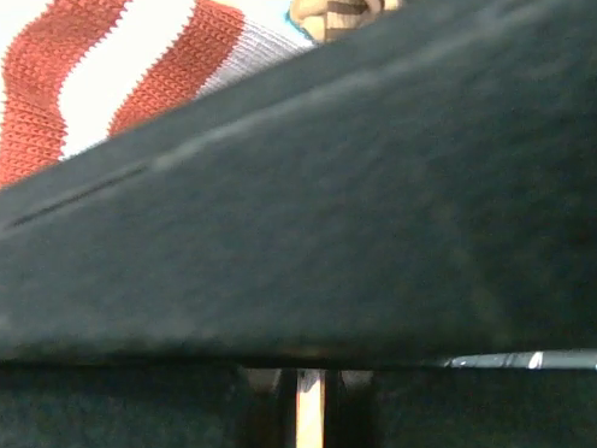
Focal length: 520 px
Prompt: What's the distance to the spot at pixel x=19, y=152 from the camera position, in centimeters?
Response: It's roughly 8.8 centimeters from the lens.

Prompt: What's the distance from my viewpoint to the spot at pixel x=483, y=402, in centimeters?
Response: It's roughly 3.2 centimeters from the lens.

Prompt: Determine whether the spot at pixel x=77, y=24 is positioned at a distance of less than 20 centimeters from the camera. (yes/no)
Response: Yes.

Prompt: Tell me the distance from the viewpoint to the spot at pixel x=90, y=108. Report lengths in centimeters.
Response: Close to 9.1 centimeters.

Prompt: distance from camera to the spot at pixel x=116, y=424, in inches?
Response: Approximately 1.3 inches.

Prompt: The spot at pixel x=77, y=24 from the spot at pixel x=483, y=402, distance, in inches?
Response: It's about 3.3 inches.

